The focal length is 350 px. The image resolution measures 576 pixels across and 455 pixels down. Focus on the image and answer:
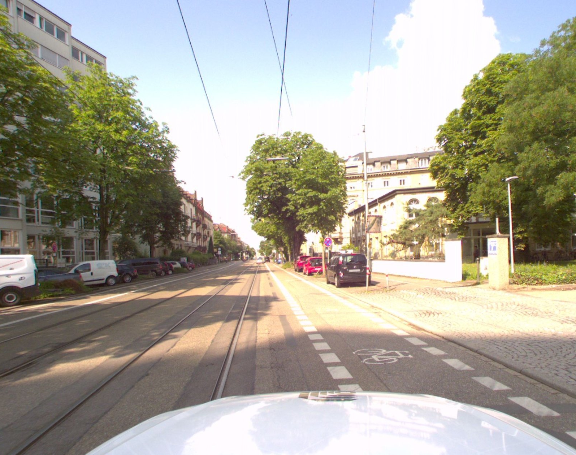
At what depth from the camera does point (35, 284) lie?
582 inches

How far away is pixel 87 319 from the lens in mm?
9585

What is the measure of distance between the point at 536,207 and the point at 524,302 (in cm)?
1162

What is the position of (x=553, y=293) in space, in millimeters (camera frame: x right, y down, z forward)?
(8888, 2136, 10694)

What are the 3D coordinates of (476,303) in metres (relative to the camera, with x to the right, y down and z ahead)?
(5.77, 2.27, 9.99)

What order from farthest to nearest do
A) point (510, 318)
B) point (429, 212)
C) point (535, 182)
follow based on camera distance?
1. point (429, 212)
2. point (535, 182)
3. point (510, 318)

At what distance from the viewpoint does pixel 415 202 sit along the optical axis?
36.4 metres

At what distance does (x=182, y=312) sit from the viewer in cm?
1031

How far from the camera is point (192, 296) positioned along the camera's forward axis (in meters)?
15.0

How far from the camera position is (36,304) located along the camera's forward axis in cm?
1472

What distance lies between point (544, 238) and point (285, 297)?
17.2 meters

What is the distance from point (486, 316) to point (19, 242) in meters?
34.7

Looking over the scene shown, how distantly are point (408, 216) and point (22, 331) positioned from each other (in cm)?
3413

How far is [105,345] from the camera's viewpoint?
21.8 ft

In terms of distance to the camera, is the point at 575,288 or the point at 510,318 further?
the point at 575,288

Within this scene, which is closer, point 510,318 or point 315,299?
point 510,318

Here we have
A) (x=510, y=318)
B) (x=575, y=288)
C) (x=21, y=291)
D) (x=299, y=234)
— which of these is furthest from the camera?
(x=299, y=234)

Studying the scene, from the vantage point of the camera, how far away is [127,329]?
8.08 meters

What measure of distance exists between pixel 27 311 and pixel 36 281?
277 centimetres

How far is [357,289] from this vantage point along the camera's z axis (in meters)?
15.8

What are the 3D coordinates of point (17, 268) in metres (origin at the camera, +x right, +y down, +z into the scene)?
(-10.27, 1.64, 14.52)

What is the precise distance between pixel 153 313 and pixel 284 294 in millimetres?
5781

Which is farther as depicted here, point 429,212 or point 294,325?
point 429,212
